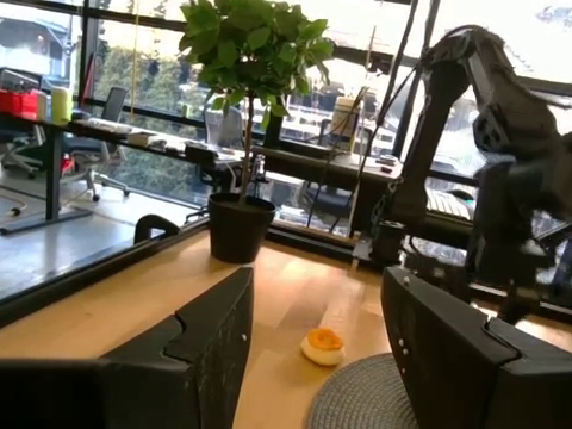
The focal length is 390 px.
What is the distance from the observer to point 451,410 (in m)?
0.07

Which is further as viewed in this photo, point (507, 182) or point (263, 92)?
point (263, 92)

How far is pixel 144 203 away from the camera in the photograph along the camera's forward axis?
4191mm

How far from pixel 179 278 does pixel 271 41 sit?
1.184 feet

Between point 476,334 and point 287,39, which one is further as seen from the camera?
point 287,39

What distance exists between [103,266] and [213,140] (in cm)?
304.7

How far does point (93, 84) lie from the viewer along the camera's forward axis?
3.86m

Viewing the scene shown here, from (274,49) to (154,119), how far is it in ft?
11.48

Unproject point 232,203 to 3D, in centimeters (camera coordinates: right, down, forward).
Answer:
(-9.8, -2.1, 70.9)

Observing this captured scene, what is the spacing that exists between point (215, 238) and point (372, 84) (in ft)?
3.21

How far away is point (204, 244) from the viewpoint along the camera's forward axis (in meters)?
0.73

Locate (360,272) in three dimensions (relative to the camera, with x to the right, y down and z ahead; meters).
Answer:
(0.145, 0.113, 0.754)

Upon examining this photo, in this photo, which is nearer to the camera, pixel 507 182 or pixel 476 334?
pixel 476 334

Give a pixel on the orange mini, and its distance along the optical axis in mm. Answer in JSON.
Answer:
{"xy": [321, 346], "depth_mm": 434}

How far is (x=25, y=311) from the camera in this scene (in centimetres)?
41.5

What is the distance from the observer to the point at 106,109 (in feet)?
12.09

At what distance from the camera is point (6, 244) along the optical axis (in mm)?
2643

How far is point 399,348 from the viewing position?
93mm
